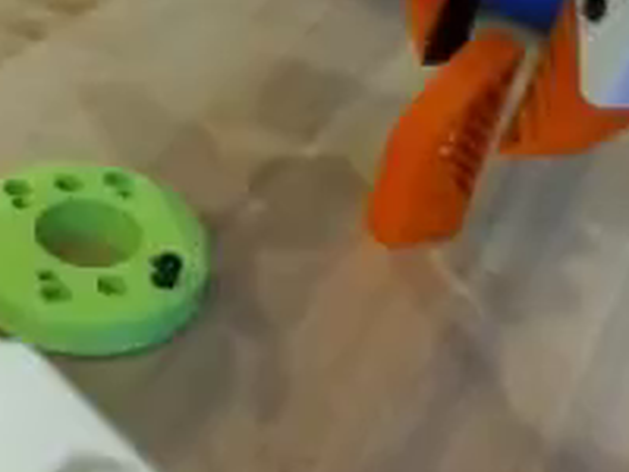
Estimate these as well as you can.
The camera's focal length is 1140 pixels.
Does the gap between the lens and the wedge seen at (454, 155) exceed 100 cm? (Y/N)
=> N
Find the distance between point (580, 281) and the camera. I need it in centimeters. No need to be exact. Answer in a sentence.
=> The z-distance from the camera to point (580, 281) is 48 cm.
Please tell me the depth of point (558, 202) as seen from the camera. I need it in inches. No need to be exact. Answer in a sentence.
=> Point (558, 202) appears at a camera distance of 20 in.
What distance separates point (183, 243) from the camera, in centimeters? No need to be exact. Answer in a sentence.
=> The distance between the lens and point (183, 243) is 41 cm.
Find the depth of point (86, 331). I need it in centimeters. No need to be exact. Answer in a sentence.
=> The distance from the camera to point (86, 331) is 37 cm.
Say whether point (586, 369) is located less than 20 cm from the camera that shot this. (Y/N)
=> N
